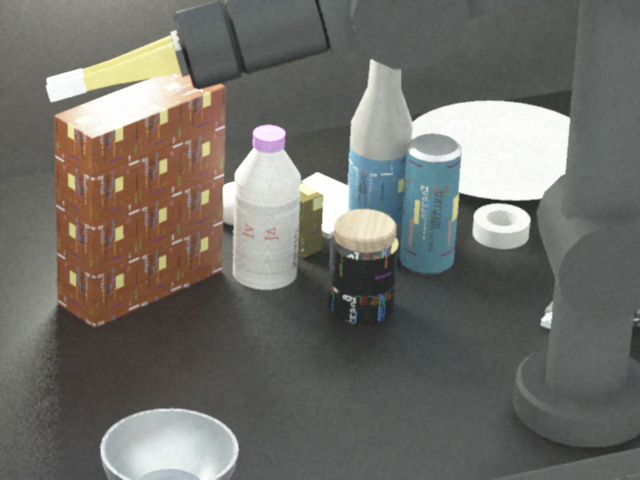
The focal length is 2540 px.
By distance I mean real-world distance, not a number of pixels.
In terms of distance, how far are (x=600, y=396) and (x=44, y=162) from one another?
70.7cm

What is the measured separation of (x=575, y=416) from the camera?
223.1cm

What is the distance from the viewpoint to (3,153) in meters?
2.630

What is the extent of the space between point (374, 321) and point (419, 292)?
79 mm

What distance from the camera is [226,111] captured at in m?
2.707

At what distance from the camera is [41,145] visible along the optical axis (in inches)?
104.01

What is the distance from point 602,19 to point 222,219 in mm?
527

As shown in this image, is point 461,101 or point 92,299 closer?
point 92,299

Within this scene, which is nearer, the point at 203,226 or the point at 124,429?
the point at 124,429

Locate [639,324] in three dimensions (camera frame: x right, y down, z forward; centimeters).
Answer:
(30.5, 8.1, 241.9)

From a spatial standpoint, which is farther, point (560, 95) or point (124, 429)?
point (560, 95)

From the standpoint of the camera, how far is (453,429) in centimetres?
226.5

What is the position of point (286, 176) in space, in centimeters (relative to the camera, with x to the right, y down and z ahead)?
(-3.2, -6.0, 240.4)

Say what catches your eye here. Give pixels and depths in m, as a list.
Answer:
- jar [362,267]: 2.366 m
- bottle [380,147]: 2.438 m

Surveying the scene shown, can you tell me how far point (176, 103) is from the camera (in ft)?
7.674

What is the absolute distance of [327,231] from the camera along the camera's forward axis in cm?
253.9

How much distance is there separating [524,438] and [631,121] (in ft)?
1.061

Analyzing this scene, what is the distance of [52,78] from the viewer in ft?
6.836
